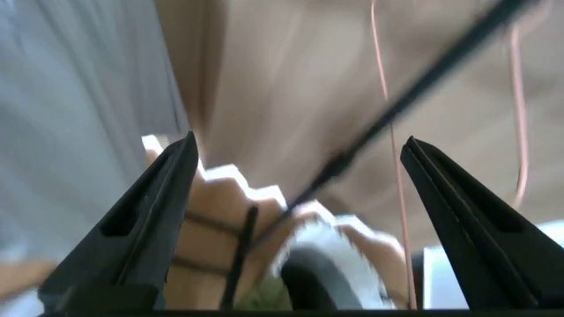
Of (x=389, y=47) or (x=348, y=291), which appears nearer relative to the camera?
(x=389, y=47)

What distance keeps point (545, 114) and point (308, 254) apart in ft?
2.01

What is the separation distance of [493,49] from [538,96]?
159 mm

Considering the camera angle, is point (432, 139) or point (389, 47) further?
point (432, 139)

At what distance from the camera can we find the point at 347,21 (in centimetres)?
45.9

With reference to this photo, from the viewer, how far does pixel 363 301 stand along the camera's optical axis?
660 millimetres

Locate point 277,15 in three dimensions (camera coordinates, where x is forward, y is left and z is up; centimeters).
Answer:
(46.8, 0.5, 23.5)

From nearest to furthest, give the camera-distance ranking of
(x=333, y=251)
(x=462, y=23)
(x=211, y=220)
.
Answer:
(x=462, y=23)
(x=333, y=251)
(x=211, y=220)

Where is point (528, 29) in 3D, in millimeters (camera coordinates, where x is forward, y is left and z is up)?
(425, -373, 194)

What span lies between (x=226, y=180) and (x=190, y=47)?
54.8 cm

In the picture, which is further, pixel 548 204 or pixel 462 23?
pixel 548 204

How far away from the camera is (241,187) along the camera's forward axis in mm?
1031

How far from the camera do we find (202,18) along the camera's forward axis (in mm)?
506

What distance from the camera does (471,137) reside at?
0.67 metres

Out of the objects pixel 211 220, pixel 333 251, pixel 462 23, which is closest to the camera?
pixel 462 23

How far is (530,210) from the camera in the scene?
766mm

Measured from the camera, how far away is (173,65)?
619 millimetres

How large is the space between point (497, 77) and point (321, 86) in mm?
319

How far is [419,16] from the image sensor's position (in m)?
0.43

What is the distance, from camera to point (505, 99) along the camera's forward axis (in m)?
0.55

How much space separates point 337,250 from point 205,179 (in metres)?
0.53

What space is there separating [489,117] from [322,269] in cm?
53.0

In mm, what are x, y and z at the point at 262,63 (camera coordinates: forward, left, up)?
(564, 36, 187)
